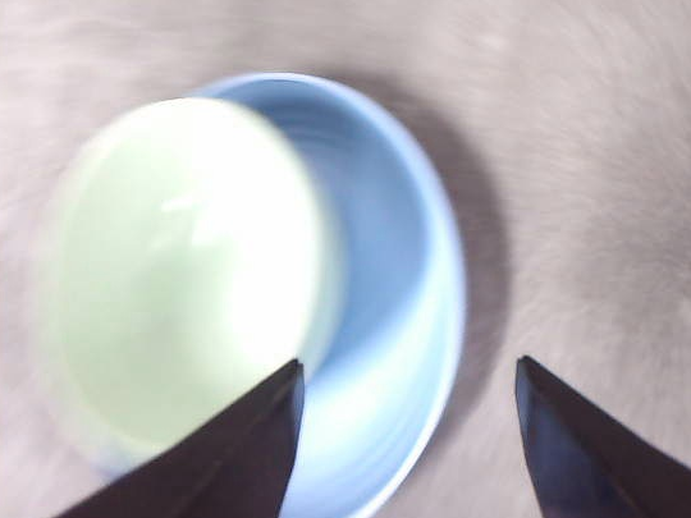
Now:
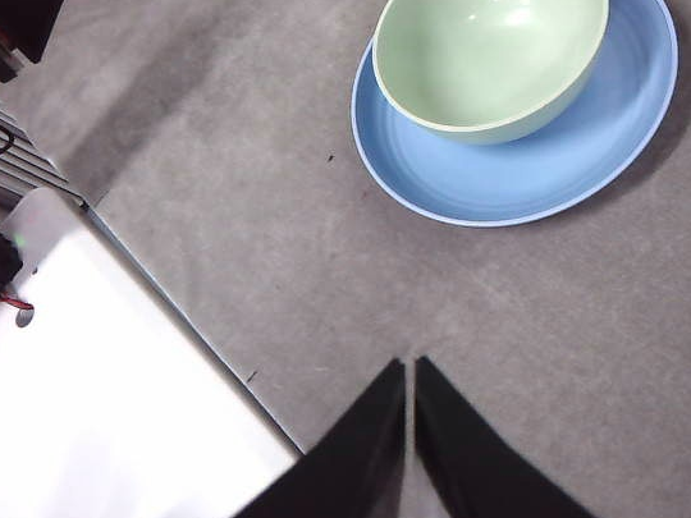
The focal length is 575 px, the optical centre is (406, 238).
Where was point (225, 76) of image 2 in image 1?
out of view
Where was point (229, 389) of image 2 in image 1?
out of view
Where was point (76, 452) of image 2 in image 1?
out of view
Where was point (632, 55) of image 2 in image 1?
[400, 206]
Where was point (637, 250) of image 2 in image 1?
[513, 516]
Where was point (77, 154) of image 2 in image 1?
out of view
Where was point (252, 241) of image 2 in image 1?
out of view
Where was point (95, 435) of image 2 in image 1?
out of view
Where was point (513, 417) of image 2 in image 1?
out of view
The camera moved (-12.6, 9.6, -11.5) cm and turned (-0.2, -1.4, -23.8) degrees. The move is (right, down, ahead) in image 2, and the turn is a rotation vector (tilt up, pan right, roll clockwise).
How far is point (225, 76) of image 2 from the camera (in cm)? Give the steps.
In image 1: out of view, so can't triangulate
Depth by eye ≈ 47.6 cm
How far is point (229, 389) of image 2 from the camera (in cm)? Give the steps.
In image 1: out of view, so can't triangulate
Depth by eye ≈ 37.6 cm
